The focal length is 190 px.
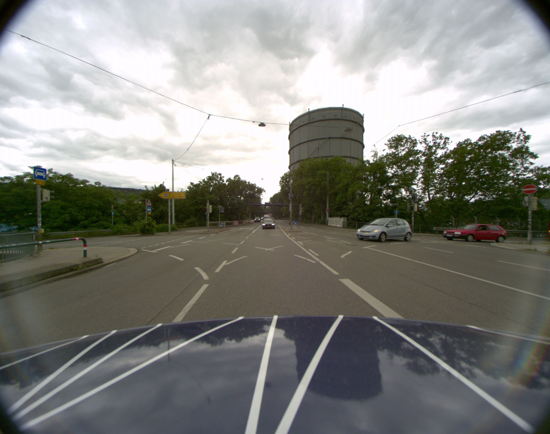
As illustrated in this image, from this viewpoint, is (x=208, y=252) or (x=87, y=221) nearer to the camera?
(x=208, y=252)

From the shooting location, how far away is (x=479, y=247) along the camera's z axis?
37.9 feet

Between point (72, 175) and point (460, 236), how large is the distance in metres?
42.2

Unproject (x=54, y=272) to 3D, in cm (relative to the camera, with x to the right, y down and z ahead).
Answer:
(-617, 148, 537)

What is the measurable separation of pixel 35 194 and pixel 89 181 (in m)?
5.22

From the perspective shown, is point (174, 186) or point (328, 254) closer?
point (328, 254)

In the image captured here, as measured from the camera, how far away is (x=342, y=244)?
11.3 meters

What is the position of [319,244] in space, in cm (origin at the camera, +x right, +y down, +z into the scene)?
(251, 148, 1106)

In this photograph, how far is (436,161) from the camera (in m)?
26.0

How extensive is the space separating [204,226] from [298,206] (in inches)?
1246

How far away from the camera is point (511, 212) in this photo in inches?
915

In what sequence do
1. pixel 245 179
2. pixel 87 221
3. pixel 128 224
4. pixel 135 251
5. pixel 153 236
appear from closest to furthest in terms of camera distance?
pixel 135 251, pixel 153 236, pixel 87 221, pixel 128 224, pixel 245 179

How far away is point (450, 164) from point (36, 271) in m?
35.8

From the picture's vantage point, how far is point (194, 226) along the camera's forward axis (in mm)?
35569

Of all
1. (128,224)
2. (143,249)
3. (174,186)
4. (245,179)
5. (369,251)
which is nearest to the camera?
(369,251)

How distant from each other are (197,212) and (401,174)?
3558 cm

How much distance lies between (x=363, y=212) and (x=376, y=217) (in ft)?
17.4

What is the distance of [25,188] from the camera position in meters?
22.4

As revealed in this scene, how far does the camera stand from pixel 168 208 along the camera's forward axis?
3199 centimetres

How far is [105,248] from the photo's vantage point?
12.0 m

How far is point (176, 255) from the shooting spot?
907cm

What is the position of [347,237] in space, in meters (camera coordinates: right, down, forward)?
(6.03, 1.51, 16.41)

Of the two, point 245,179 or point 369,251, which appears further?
point 245,179
